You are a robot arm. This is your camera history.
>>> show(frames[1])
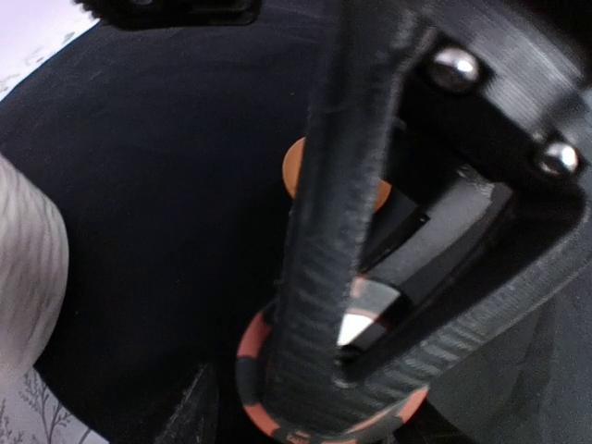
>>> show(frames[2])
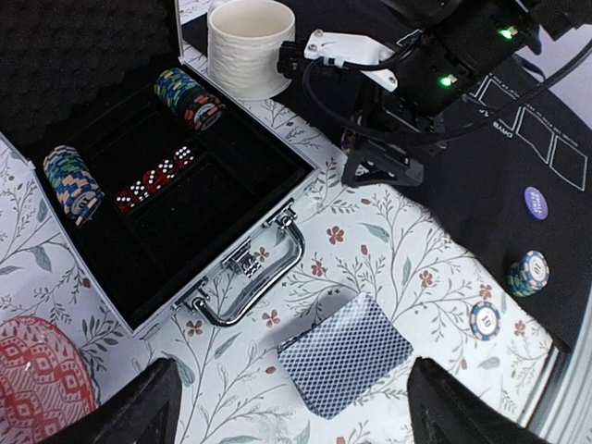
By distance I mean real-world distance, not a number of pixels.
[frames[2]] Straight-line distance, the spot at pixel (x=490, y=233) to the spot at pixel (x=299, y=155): 0.22 meters.
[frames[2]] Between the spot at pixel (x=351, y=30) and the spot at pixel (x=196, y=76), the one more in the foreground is the spot at pixel (x=196, y=76).
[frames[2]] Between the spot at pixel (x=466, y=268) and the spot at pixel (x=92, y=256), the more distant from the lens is the spot at pixel (x=466, y=268).
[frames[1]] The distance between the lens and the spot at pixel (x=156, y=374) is 0.09 meters.
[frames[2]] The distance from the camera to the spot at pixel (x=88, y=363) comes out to 0.21 meters.
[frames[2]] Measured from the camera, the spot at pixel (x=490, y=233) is 0.30 meters away.
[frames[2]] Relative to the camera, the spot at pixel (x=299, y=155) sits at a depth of 0.27 meters.
